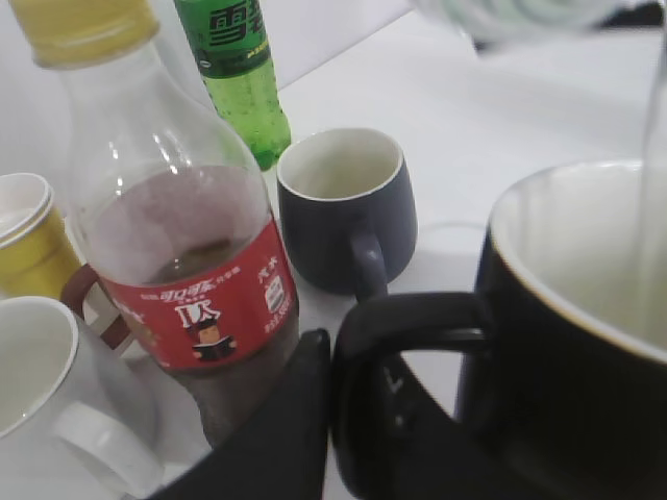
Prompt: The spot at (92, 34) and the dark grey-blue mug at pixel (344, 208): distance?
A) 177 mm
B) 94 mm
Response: A

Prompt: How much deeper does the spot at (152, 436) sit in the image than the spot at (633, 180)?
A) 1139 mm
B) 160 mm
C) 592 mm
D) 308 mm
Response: B

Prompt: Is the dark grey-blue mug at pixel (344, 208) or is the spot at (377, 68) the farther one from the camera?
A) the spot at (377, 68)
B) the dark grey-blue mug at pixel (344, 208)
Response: A

